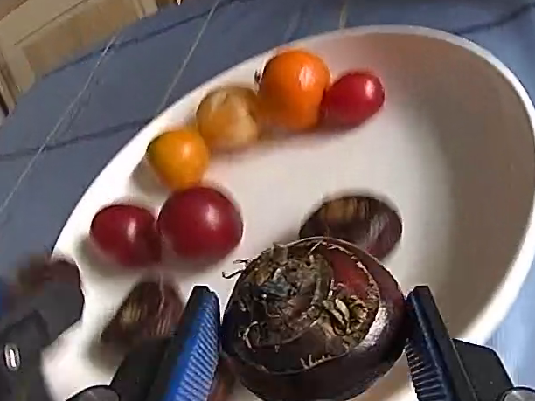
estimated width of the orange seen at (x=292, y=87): 0.036 meters
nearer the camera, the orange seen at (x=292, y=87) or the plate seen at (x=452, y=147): the plate
